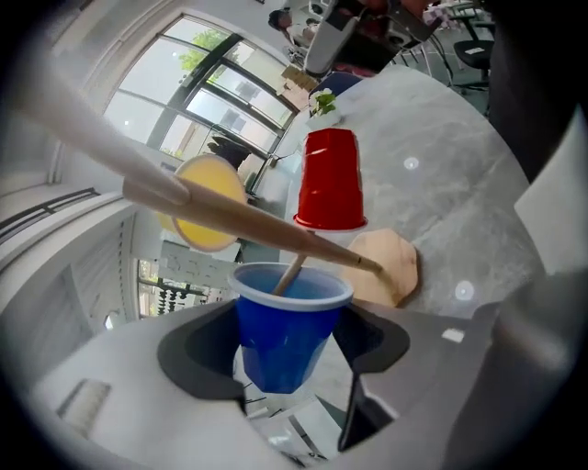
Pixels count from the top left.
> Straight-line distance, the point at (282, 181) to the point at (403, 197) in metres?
Looks like 2.35m.
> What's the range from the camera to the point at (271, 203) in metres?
2.45m from the camera.
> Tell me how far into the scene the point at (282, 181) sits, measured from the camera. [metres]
2.40m or so.
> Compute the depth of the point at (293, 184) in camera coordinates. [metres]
Roughly 0.57m.
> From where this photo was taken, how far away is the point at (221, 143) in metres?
2.30m from the camera.
